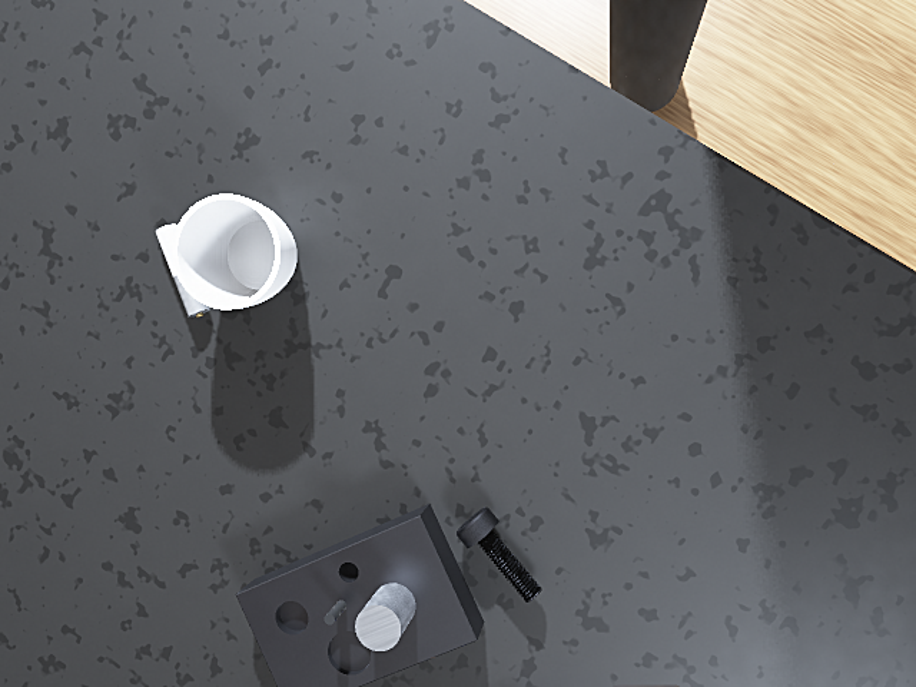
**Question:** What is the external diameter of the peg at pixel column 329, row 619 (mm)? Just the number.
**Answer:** 5

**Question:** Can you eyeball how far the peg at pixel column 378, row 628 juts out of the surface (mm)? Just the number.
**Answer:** 27

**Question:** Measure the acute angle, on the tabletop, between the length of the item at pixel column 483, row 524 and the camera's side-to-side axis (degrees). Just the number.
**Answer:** 49

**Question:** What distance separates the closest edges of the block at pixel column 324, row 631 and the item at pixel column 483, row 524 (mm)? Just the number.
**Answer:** 8

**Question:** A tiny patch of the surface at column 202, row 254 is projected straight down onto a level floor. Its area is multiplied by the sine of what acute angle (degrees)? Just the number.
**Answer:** 10

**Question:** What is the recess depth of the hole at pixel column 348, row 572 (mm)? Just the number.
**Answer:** 10

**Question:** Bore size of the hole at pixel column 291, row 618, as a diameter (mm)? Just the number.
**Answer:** 16

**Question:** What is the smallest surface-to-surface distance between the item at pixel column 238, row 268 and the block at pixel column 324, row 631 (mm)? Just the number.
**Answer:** 115

